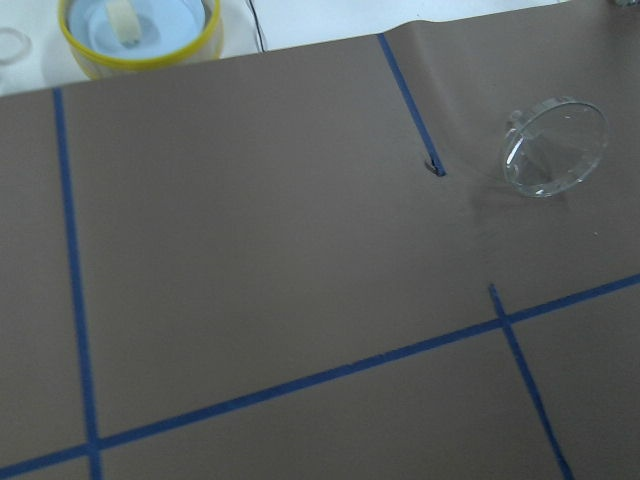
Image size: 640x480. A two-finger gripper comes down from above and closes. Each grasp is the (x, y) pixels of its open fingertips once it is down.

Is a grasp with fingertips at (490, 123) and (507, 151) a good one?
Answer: No

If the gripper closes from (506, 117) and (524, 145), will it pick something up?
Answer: Yes

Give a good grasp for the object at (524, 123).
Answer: [[527, 98], [555, 138]]

